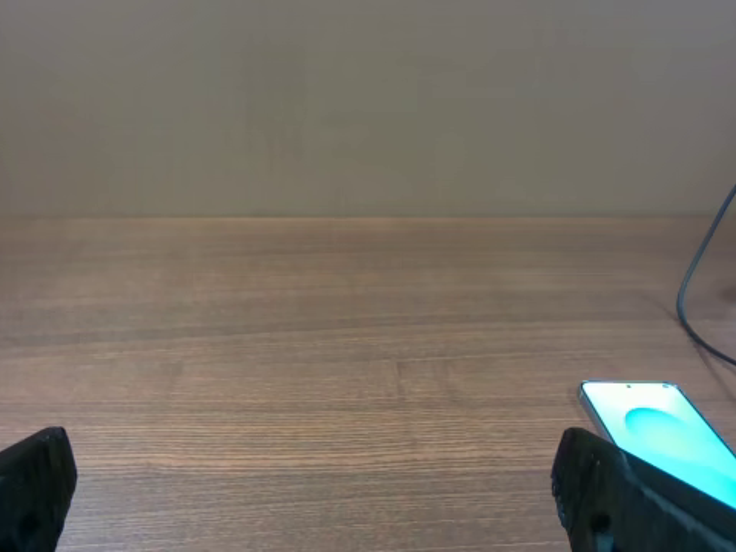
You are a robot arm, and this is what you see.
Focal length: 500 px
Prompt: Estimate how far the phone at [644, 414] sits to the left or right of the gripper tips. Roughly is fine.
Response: 22 cm to the right

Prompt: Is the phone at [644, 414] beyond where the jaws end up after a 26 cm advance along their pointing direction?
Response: no

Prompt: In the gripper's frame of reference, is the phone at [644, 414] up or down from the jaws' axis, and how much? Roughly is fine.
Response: 16 cm down

